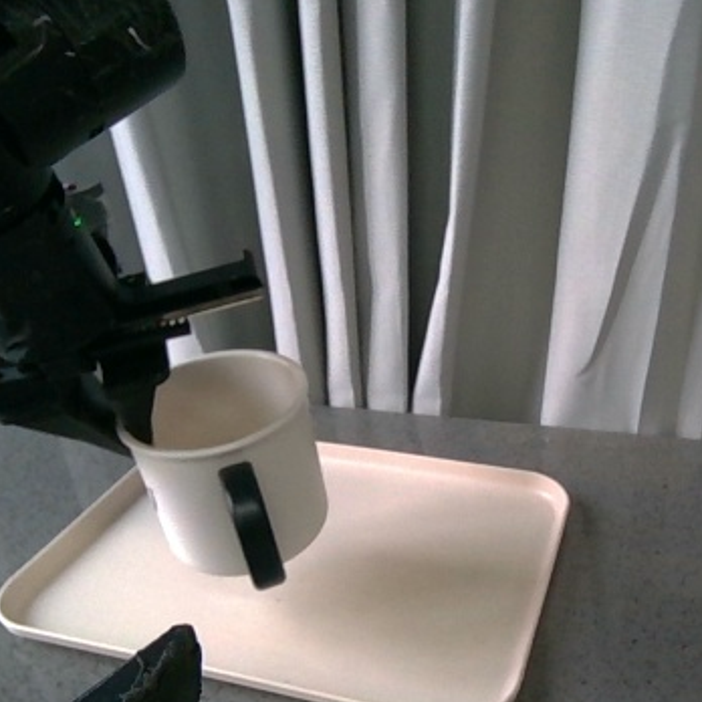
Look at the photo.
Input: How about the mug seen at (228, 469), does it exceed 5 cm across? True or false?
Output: True.
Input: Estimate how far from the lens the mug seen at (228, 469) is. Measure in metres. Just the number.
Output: 0.357
